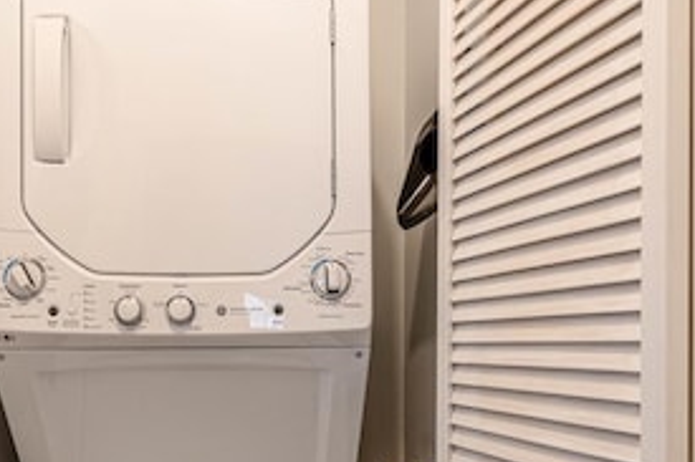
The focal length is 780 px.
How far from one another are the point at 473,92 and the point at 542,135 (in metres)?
0.27

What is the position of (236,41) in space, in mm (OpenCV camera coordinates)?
(-211, -345, 1506)

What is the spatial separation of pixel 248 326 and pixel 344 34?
1.91 ft

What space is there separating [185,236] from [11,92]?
1.32 feet

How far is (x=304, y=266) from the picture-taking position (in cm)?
146

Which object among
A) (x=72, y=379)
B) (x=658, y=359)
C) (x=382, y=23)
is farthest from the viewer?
(x=382, y=23)

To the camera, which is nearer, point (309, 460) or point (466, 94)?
point (466, 94)

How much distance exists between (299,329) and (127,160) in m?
0.45

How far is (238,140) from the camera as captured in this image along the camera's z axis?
4.87 ft

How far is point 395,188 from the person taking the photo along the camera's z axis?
7.50 feet

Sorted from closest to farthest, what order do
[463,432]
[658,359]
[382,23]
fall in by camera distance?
1. [658,359]
2. [463,432]
3. [382,23]

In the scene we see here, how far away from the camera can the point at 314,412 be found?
1.55m

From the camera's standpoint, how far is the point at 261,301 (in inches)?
56.5

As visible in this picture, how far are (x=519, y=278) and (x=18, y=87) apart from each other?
96cm

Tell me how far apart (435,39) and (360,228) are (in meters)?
0.65

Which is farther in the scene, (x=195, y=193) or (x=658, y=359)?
(x=195, y=193)

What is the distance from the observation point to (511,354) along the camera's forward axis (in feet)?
3.54

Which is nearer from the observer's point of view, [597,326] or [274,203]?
[597,326]

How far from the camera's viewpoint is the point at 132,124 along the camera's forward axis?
4.79 feet

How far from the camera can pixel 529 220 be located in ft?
3.45

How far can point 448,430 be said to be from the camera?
1294 mm

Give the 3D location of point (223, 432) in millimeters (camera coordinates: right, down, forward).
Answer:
(-254, 414, 1533)

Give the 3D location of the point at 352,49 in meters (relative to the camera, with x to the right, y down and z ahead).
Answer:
(0.01, -0.33, 1.53)
